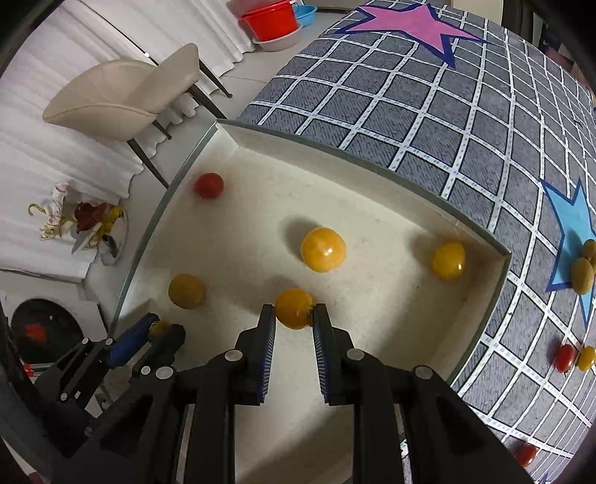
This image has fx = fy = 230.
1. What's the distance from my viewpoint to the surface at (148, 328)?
5.7 inches
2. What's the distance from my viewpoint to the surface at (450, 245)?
3.9 inches
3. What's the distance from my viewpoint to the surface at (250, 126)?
5.3 inches
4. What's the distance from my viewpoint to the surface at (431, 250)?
4.5 inches
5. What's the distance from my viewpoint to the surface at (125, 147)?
38.1 inches
